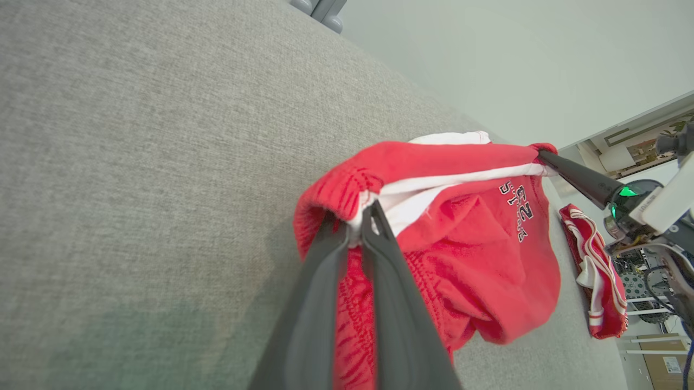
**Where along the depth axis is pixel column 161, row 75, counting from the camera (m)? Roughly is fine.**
0.12 m

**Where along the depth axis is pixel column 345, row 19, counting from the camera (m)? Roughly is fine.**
0.53 m

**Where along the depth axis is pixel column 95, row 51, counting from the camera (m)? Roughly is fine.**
0.11 m

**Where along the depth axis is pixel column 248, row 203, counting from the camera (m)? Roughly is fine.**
0.12 m

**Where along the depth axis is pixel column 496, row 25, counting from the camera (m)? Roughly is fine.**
0.55 m

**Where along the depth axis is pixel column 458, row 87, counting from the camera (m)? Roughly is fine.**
0.70 m

